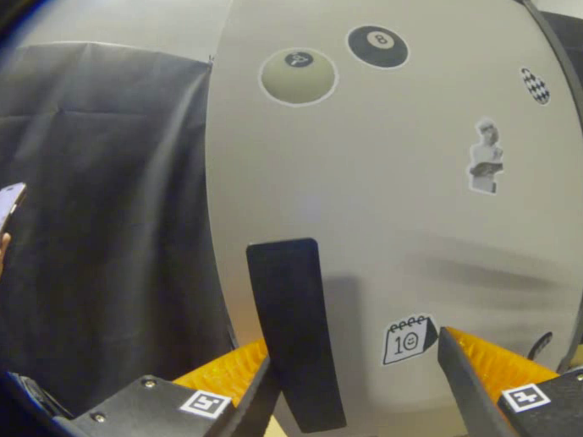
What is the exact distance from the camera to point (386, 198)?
13.7 centimetres

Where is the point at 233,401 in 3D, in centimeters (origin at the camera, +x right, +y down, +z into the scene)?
(-2.7, 7.5, 8.0)

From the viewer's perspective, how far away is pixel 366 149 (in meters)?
0.136

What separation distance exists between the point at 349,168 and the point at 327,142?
0.76 inches

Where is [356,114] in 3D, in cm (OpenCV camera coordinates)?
(3.1, -6.4, 13.5)

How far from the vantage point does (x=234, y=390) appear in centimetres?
8.7

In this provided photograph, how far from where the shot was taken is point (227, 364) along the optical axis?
0.106m

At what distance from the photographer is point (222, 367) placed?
0.341 feet

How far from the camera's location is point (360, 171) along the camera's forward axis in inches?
5.33

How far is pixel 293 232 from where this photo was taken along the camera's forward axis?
0.435 ft

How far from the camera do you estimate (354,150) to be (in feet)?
0.444

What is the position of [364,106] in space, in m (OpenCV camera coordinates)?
(0.036, -0.070, 0.135)

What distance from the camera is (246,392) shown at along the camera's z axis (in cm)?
8.6
